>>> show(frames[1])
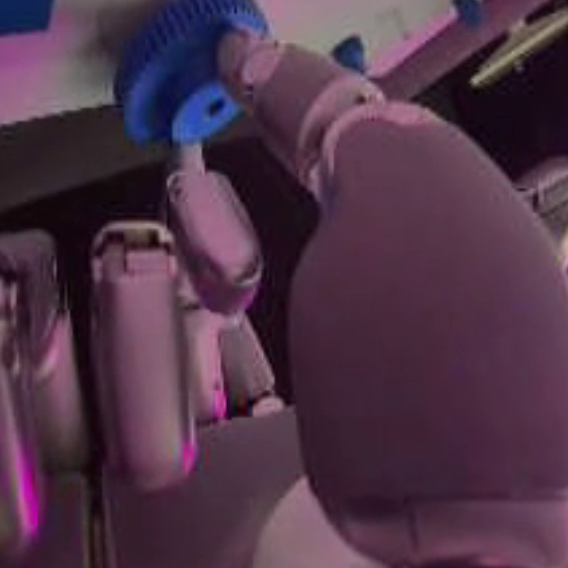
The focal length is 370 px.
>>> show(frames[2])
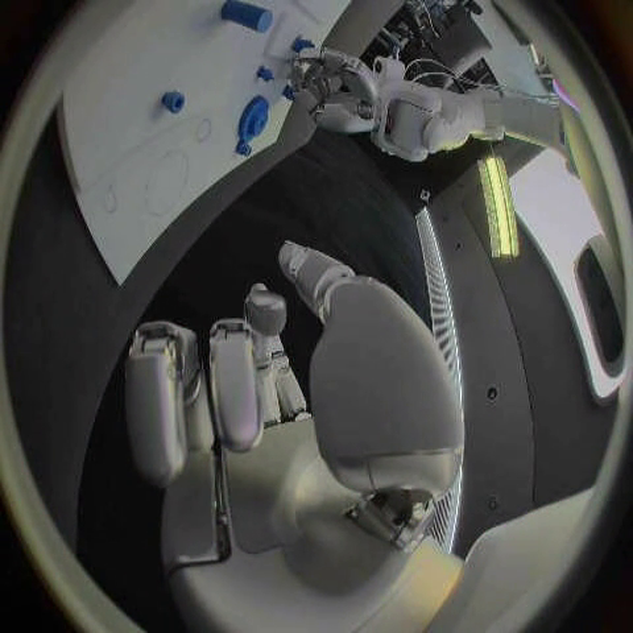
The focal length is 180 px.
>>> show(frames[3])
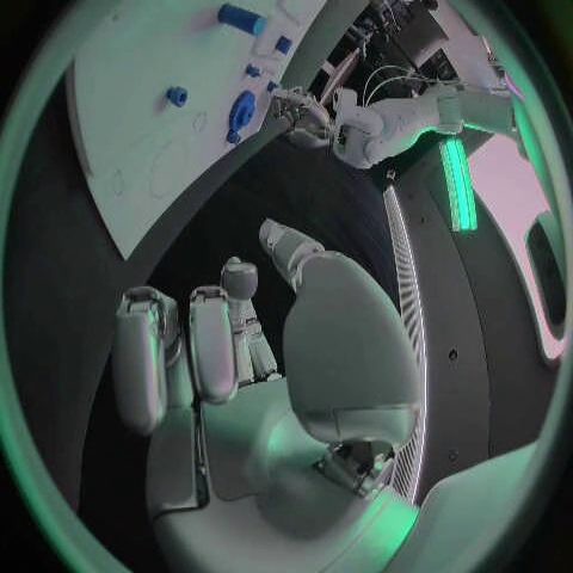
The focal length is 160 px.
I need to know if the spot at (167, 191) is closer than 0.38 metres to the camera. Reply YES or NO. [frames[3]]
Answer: YES
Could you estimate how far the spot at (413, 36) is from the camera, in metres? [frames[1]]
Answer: Its depth is about 0.297 metres.
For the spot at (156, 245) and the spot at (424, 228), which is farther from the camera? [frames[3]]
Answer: The spot at (424, 228), it's more distant.
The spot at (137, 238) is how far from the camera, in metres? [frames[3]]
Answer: That's 0.158 metres.
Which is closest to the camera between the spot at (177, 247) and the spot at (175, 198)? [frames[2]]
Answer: The spot at (175, 198) is closer.
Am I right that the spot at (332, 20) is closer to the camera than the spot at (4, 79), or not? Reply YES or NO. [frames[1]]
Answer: NO
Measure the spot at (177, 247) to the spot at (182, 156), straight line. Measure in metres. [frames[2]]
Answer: Somewhere around 0.145 metres.
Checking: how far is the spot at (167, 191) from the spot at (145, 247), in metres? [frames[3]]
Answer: Just about 0.078 metres.
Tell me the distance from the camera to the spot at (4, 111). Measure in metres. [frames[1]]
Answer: About 0.107 metres from the camera.
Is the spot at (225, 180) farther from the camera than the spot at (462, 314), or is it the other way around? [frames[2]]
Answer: My answer is the spot at (462, 314).
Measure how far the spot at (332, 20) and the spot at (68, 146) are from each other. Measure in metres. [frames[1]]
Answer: Around 0.161 metres.
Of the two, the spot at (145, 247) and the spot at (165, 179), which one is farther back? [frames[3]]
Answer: The spot at (145, 247) sits farther back.
